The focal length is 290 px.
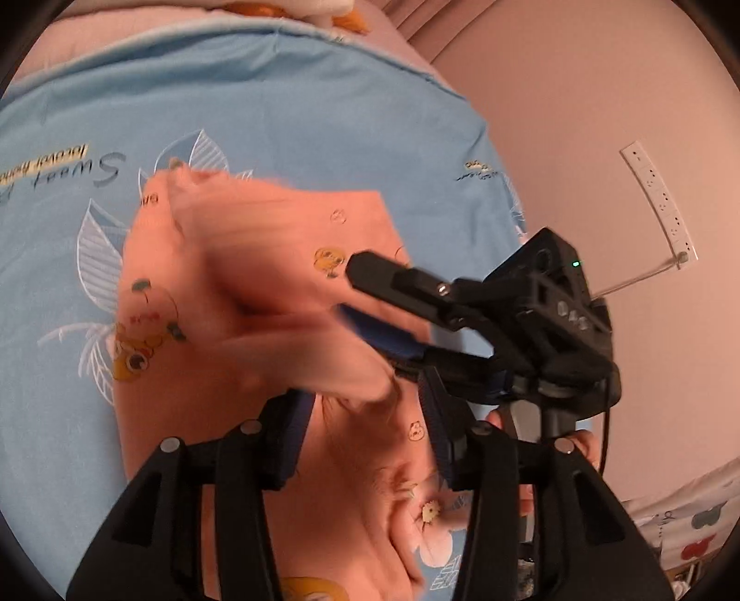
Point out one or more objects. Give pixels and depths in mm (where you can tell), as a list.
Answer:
- power strip (657,199)
- blue bedsheet (278,116): 198 mm

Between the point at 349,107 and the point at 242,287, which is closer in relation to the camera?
the point at 242,287

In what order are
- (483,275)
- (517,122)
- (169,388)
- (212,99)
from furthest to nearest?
1. (517,122)
2. (483,275)
3. (212,99)
4. (169,388)

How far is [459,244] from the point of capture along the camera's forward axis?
29.8cm

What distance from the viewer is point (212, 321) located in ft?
0.376

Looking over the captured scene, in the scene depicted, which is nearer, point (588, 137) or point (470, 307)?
point (470, 307)

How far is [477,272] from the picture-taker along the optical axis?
295 millimetres

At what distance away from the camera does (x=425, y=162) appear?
0.312 meters

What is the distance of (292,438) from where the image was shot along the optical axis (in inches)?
3.32

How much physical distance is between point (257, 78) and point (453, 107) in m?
0.337

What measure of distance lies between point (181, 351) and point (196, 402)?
0.078ft

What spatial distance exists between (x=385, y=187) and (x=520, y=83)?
0.921 meters

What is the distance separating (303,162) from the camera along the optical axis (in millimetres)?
203

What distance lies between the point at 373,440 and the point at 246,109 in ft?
0.854

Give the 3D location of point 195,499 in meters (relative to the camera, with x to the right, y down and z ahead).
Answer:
(-0.051, 0.056, 0.057)

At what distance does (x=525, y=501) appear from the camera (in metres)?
0.103

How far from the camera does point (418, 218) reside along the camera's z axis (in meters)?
0.267

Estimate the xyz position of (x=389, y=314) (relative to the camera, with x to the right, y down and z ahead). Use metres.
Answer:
(0.012, 0.005, 0.181)
